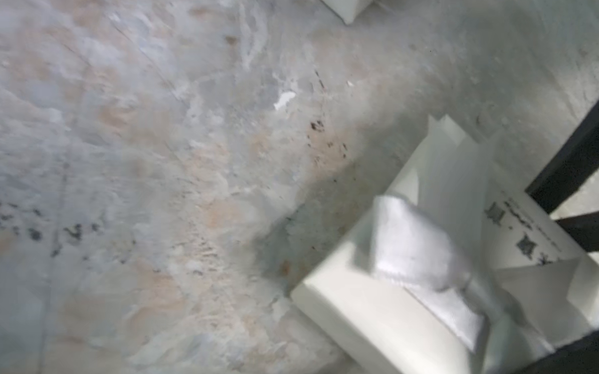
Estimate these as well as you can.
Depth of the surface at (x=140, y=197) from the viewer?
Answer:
121 mm
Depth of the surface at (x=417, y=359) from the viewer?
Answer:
81 mm
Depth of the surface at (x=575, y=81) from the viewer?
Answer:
184 mm
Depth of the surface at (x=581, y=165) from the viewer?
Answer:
101 mm
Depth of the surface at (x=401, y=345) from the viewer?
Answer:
82 mm
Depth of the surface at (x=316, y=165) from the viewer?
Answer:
136 mm
